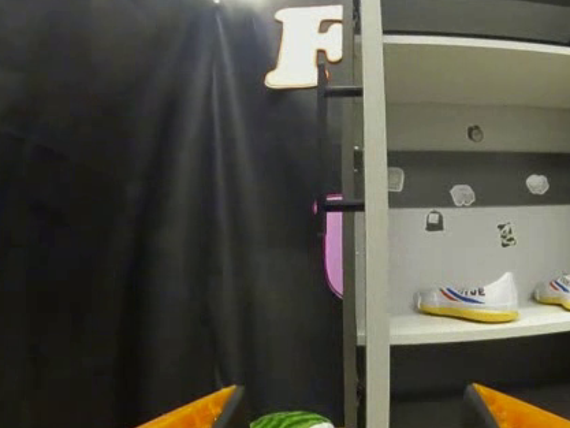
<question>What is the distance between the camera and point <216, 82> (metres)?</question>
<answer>Roughly 1.142 metres.</answer>
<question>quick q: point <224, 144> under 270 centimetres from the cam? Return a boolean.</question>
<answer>True</answer>
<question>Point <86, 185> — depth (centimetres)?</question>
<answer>Roughly 66.8 centimetres.</answer>
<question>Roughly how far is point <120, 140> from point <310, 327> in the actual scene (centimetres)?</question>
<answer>Roughly 67.7 centimetres.</answer>
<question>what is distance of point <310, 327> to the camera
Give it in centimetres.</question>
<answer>Roughly 107.2 centimetres.</answer>
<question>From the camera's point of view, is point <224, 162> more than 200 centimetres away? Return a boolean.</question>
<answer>False</answer>
